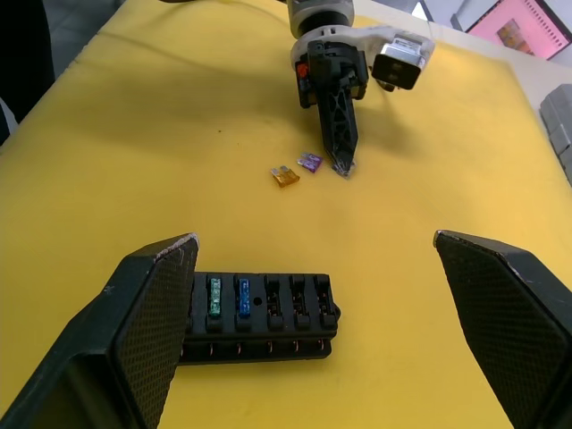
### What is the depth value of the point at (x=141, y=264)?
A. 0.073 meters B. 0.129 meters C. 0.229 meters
A

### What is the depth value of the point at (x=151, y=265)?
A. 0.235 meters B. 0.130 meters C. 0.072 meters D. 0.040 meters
C

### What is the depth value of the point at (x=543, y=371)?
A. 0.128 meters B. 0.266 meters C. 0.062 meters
C

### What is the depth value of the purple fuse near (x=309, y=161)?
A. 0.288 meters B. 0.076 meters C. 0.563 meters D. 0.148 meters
A

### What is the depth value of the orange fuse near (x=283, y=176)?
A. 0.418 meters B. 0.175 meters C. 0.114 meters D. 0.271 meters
D

